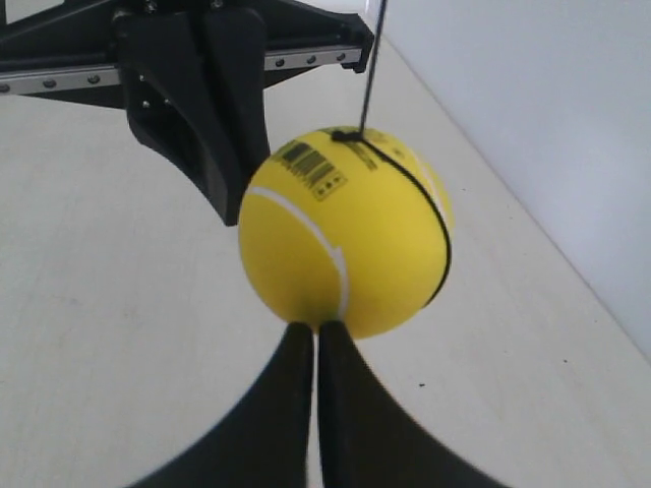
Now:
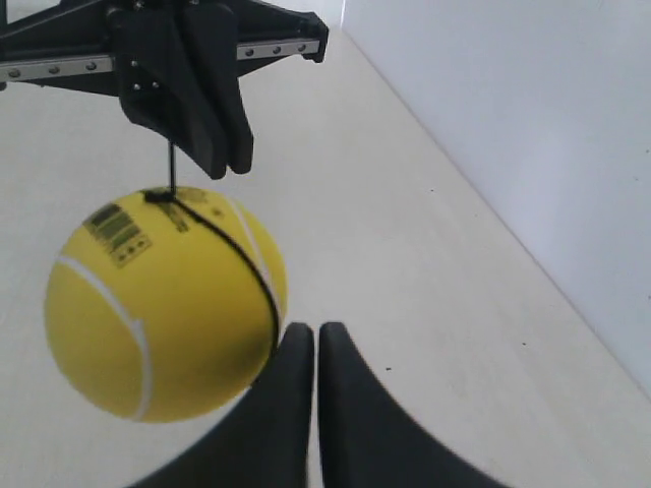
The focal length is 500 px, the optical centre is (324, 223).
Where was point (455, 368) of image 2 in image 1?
[492, 386]
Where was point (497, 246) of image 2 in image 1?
[534, 252]
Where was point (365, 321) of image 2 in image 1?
[396, 333]
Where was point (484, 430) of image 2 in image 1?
[525, 456]
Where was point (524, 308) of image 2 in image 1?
[564, 321]
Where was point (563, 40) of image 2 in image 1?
[614, 35]
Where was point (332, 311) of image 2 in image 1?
hidden
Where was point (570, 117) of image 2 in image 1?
[619, 118]
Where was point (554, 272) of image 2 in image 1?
[595, 282]
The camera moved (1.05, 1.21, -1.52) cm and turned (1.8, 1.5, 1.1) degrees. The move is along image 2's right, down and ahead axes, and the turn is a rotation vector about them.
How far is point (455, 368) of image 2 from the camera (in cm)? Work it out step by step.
Same point in image 1: (492, 386)
Lens distortion: small
Without the rotation = (492, 386) rotated by (-1.8, -1.5, -1.1) degrees = (483, 399)
Shift in y = 399 - 368 = 31 px
Pixels from centre = 399 - 223 = 176 px
Depth = (focal length × move down - pixels from centre × move ahead) / shift = (500 × 1.21 - 176 × (-1.52)) / 31 = (605 - (-267.52)) / 31 = 872.52 / 31 = 28.1 cm
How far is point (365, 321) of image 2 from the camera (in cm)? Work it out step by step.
Same point in image 1: (396, 333)
Lens distortion: small
Without the rotation = (396, 333) rotated by (-1.8, -1.5, -1.1) degrees = (385, 348)
Shift in y = 348 - 321 = 27 px
Pixels from centre = 348 - 223 = 125 px
Depth = (focal length × move down - pixels from centre × move ahead) / shift = (500 × 1.21 - 125 × (-1.52)) / 27 = (605 - (-190)) / 27 = 795 / 27 = 29.4 cm
